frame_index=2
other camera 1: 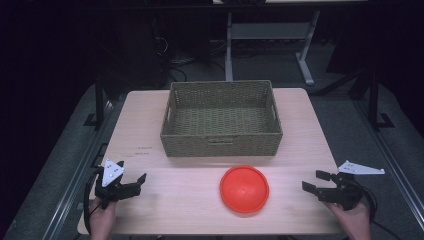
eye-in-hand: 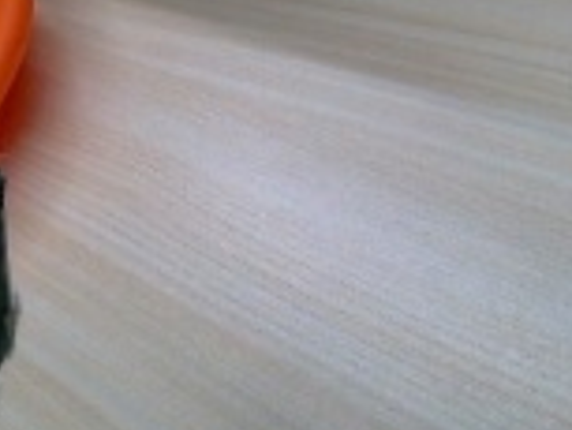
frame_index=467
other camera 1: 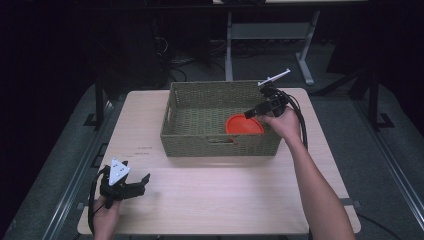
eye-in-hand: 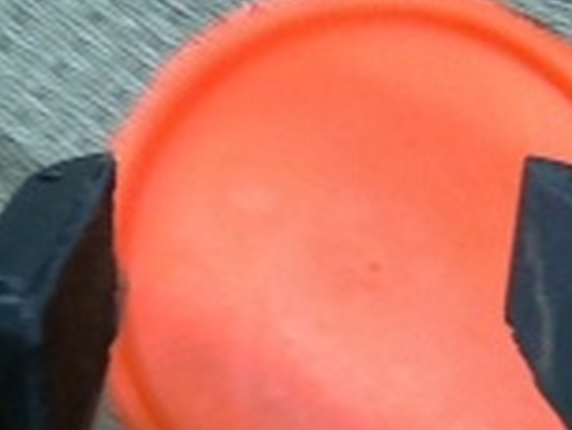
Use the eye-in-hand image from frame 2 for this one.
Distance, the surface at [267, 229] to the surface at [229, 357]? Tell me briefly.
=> roughly 1.2 inches
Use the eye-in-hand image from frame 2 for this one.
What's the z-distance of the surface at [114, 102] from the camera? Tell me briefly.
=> 8.5 inches from the camera.
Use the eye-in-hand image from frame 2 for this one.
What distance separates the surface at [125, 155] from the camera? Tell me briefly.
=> 8.0 inches.
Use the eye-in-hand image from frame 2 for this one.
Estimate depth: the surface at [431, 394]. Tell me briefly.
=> 5.9 inches or so.
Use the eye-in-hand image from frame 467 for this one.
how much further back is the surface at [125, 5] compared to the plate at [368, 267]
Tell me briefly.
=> It's 2.1 inches deeper.
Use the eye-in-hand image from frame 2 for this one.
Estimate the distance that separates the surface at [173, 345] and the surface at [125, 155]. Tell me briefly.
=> That's roughly 2.2 inches.
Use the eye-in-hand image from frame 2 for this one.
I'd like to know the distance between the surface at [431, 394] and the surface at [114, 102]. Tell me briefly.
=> Around 4.5 inches, point to point.
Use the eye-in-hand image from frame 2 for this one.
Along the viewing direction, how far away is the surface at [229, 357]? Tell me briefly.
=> Somewhere near 6.5 inches.
